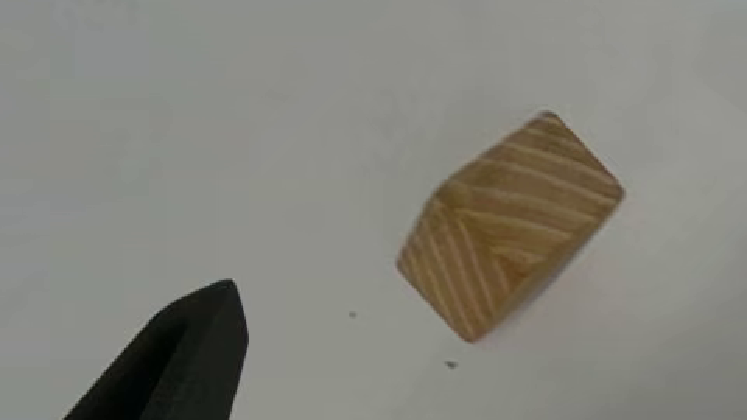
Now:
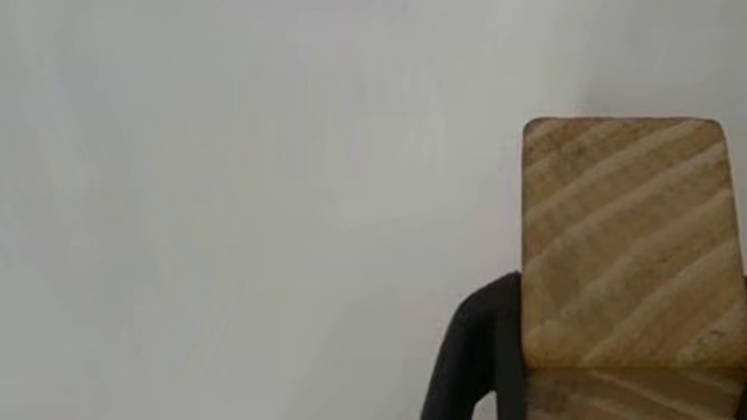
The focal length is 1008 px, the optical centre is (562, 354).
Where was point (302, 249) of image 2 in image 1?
[322, 40]
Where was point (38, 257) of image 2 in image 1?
out of view
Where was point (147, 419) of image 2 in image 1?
[168, 136]
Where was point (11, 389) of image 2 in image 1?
[79, 83]
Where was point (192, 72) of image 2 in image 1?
out of view
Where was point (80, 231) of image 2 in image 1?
out of view
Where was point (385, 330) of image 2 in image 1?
[362, 119]
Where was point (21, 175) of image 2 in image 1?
out of view
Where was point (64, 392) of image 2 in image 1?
[116, 97]
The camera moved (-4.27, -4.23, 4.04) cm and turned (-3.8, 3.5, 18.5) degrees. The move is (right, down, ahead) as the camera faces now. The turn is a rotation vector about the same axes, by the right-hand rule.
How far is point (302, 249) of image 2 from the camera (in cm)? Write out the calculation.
Match in image 1: (322, 40)
Lens distortion: small
Without the rotation = (322, 40) rotated by (3.8, -3.5, -18.5) degrees = (149, 66)
Parallax in y = 66 - 249 = -183 px
Pixels from centre = 66 - 354 = -288 px
Depth = (focal length * move down - pixels from centre * move ahead) / parallax = (1008 * (-4.23) - (-288) * 4.04) / (-183) = (-4263.84 - (-1163.52)) / (-183) = -3100.32 / (-183) = 16.9 cm
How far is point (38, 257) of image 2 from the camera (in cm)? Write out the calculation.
Match in image 1: out of view, so can't triangulate
Depth: about 17.1 cm
